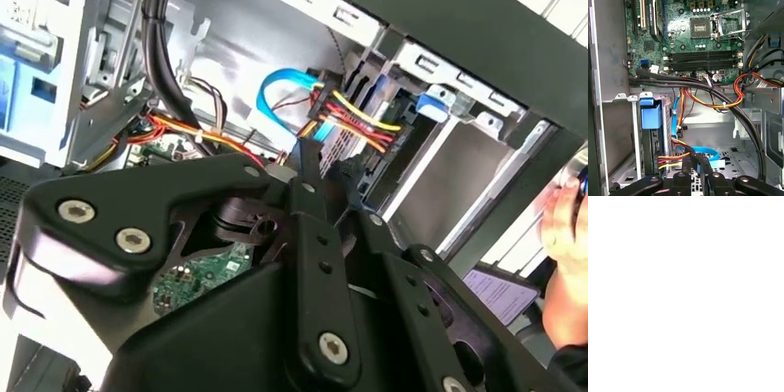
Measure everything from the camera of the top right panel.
Please tell me the depth of point [603, 65] as seen from the camera. Roughly is fine. Don't use digits.
twenty-six centimetres

Where along the depth axis is point [698, 109], counting from the camera? Roughly is fine. Don't use digits.
thirty-seven centimetres

Tell me whether point [599, 6] is closer to the camera than point [749, 40]. Answer yes or no.
yes

What depth would a depth sensor at the camera report for point [692, 127]? Roughly is fine. Don't use digits.
thirty-seven centimetres

How far is point [747, 52] from me, looking through this camera? Roughly is fine. Don't use digits.
thirty-four centimetres

